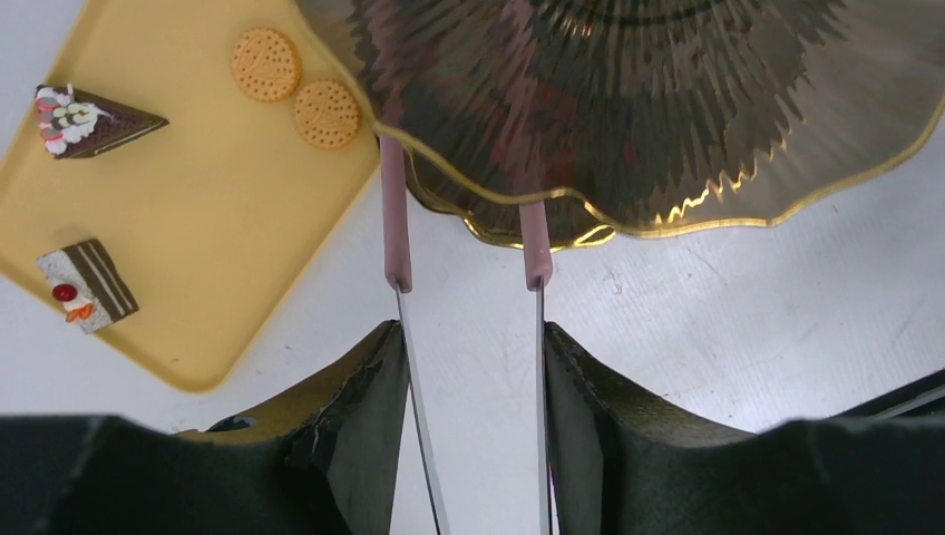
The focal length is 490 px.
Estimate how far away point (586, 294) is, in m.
0.381
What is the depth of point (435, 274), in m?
0.380
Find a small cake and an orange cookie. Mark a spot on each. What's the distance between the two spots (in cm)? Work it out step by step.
Small cake: pixel (89, 290), depth: about 35.1 cm
Orange cookie: pixel (266, 60), depth: about 33.4 cm
Offset across the image: about 21.2 cm
Depth offset = 35.1 - 33.4 = 1.7 cm
Distance = sqrt(offset across the image^2 + depth offset^2) = sqrt(21.2^2 + 1.7^2) = 21.3 cm
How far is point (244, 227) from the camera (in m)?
0.373
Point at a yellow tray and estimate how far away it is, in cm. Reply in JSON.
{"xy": [211, 203], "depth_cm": 36.8}
